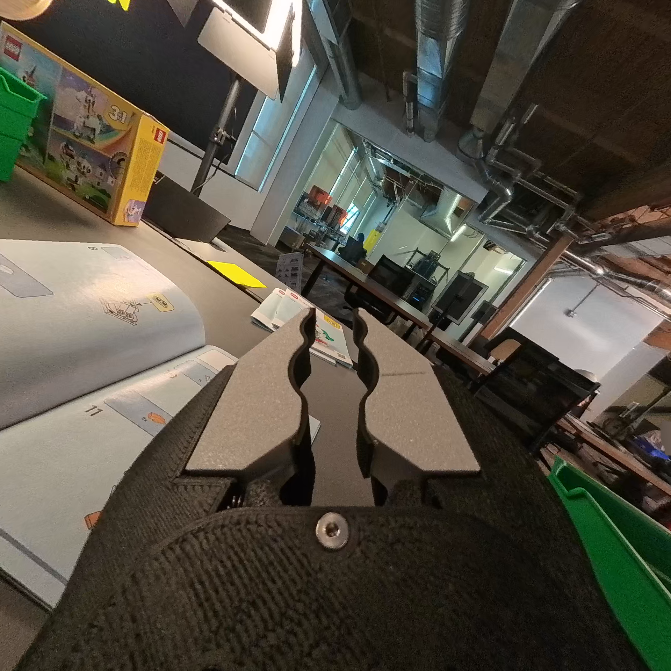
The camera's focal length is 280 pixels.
Of the green bin located at (14,120) and point (493,169), the lower depth value goes to the green bin located at (14,120).
The table located at (225,326) sits thirty-one centimetres from the camera.
distance from the table located at (225,326) to the open instruction booklet located at (91,326) is roughly fourteen centimetres
Between the lego box located at (91,145) and point (371,52), the more distant from the lens is point (371,52).
